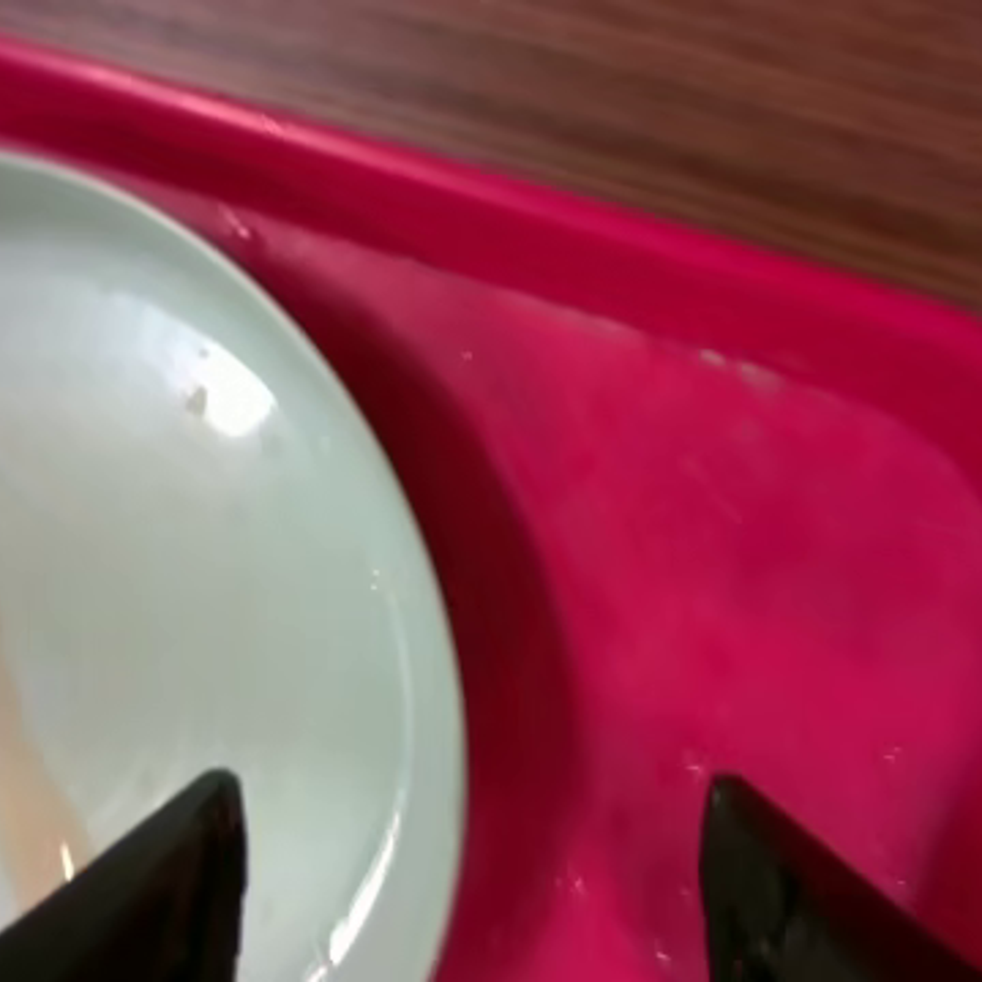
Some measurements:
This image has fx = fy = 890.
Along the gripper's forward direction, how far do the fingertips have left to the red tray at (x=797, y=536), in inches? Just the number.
1.9
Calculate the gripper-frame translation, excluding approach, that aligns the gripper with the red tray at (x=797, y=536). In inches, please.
right by 1.9; up by 0.4
